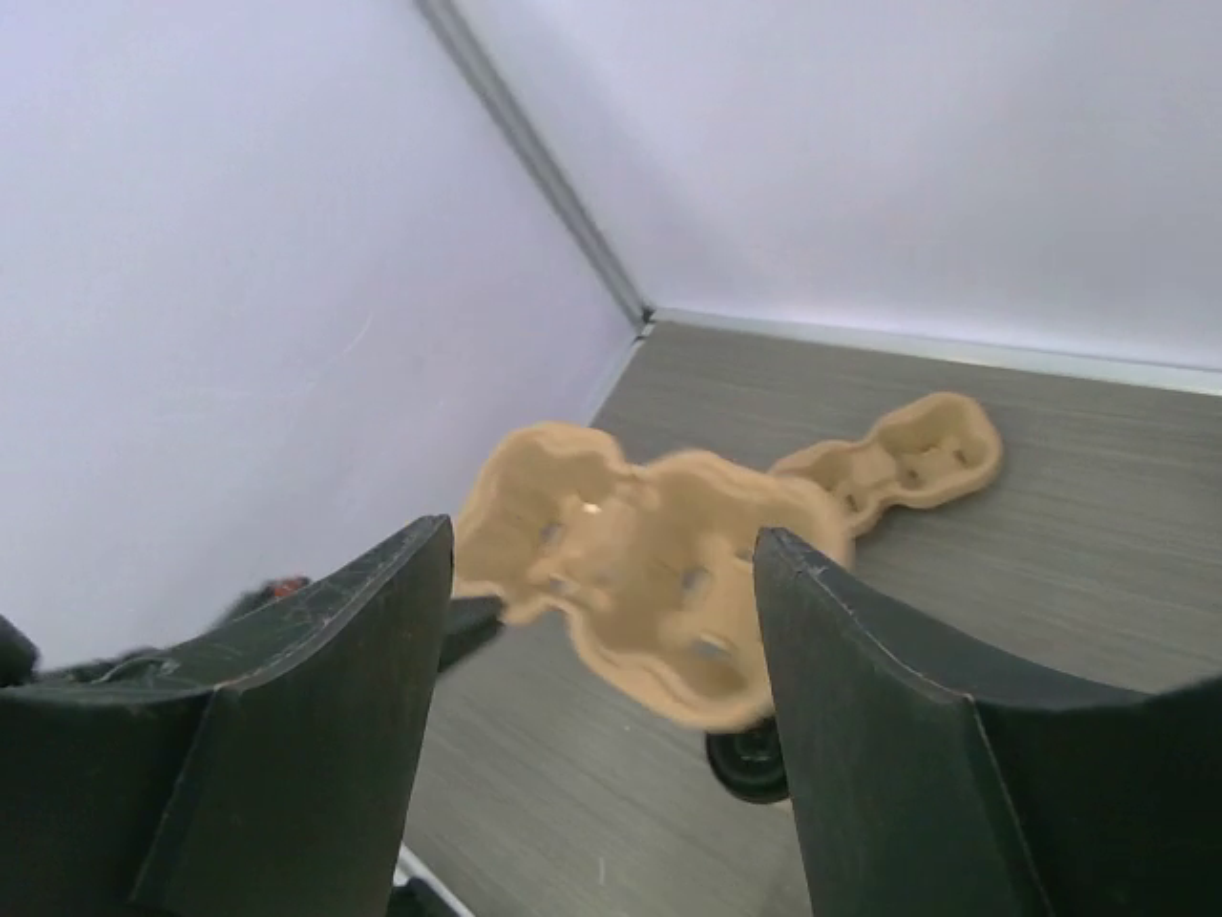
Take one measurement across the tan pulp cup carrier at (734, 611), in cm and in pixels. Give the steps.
Actual size ≈ 10.6 cm
Edge pixels: (723, 459), (744, 727)
Apparent size = √((744 − 723)² + (727 − 459)²) = 269 px
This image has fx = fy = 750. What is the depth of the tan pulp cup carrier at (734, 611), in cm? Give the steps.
Distance from the camera = focal length × actual size / apparent size = 750 × 10.6 / 269 = 29.6 cm
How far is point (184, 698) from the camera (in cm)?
6.1
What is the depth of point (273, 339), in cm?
73.9
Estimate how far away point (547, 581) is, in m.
0.35
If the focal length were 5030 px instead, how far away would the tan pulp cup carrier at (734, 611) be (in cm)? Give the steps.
Distance from the camera = focal length × actual size / apparent size = 5030 × 10.6 / 269 = 198.2 cm
